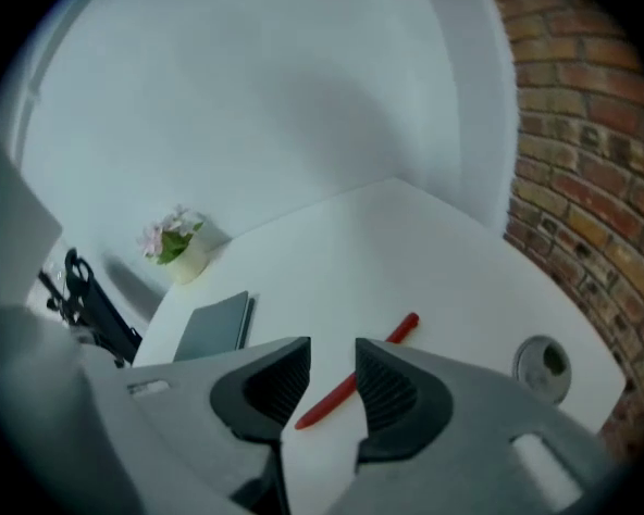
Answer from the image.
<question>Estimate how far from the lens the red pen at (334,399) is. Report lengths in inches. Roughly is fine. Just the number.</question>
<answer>4</answer>
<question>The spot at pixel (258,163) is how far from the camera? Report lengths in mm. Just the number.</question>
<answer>391</answer>
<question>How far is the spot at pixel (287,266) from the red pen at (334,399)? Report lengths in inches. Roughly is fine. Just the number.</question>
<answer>8</answer>
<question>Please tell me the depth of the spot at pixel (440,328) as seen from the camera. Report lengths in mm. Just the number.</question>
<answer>127</answer>
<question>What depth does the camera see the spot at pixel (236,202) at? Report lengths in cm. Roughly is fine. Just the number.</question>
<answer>45</answer>
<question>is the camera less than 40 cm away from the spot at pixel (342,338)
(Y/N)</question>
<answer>Y</answer>
